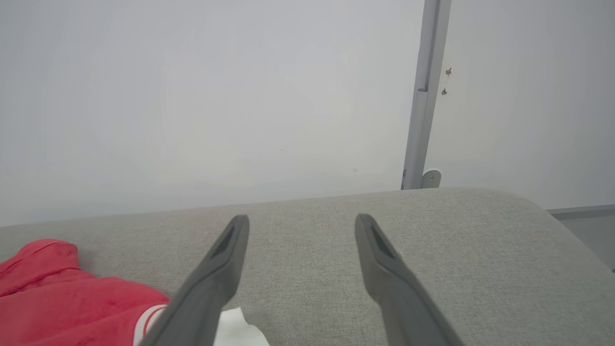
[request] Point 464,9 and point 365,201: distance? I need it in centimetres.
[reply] About 39.8 cm apart.
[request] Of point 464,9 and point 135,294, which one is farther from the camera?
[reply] Point 464,9.
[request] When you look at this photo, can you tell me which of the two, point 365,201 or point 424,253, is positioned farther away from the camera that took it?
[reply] I'd go with point 365,201.
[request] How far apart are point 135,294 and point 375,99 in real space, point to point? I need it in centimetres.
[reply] Roughly 45.1 cm in a straight line.
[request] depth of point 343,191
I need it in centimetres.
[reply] Roughly 57.6 cm from the viewpoint.
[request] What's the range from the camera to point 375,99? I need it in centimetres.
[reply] Around 48.4 cm.
